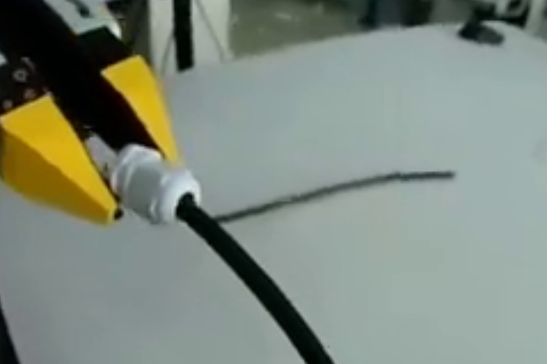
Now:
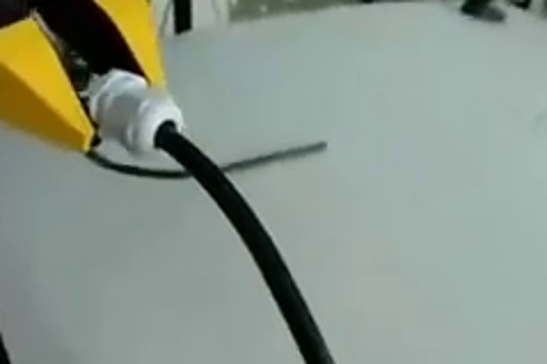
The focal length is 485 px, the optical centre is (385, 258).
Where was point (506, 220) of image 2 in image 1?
[509, 255]
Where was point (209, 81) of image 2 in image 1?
[214, 121]
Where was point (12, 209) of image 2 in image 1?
[30, 257]
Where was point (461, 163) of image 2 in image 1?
[463, 198]
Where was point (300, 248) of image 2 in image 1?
[312, 292]
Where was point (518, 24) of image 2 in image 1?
[516, 46]
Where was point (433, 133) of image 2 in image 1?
[436, 168]
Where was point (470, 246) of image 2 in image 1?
[474, 282]
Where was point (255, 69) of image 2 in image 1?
[259, 107]
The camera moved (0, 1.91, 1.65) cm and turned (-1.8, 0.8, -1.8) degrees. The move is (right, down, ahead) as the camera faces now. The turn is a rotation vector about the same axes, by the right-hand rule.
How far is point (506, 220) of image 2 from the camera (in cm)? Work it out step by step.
Same point in image 1: (509, 255)
Lens distortion: small
With the camera's turn undone = (509, 255) rotated by (1.8, -0.8, 1.8) degrees = (502, 244)
Disparity in y = 244 - 220 = 24 px
Pixels from centre = 244 - 258 = -14 px
Depth = (focal length * move down - pixels from centre * move ahead) / disparity = (485 * 1.91 - (-14) * 1.65) / 24 = (926.35 - (-23.1)) / 24 = 949.45 / 24 = 39.6 cm
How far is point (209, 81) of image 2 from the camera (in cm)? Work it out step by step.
Same point in image 1: (214, 121)
Lens distortion: too large to triangulate
Depth by eye: about 49.4 cm
